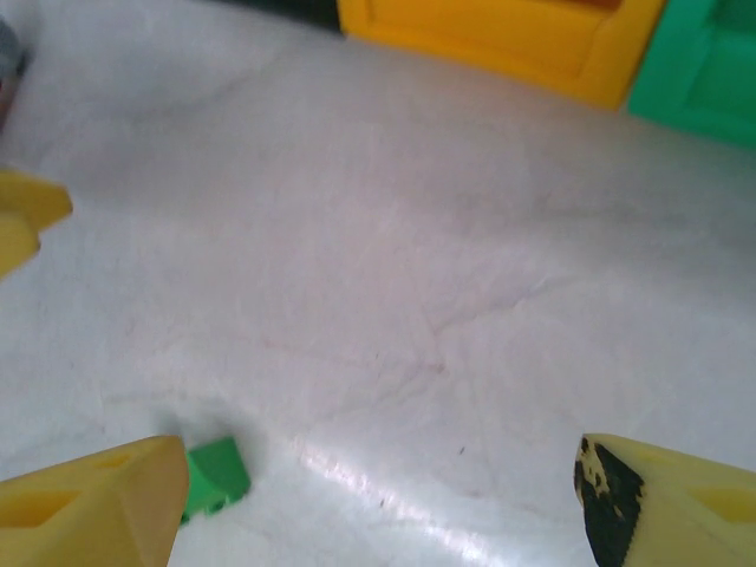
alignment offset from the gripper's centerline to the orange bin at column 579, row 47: 66 mm right, 76 mm up
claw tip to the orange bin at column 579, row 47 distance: 143 mm
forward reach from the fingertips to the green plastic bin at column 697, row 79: 80 mm
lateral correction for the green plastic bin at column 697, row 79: right
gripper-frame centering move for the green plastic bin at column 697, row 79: 93 mm right, 67 mm up
